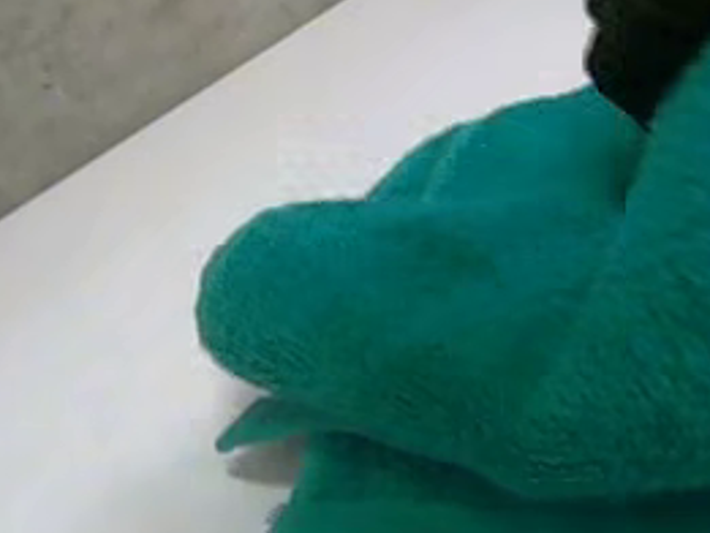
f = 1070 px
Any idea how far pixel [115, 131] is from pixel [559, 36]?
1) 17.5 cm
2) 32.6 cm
2
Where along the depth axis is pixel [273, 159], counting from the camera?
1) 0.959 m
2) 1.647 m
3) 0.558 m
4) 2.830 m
3
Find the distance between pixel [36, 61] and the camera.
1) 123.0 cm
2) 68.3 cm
2
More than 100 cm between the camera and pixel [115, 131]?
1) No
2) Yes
1
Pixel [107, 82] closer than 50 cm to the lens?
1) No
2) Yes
1
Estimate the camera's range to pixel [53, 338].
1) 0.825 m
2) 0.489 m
2
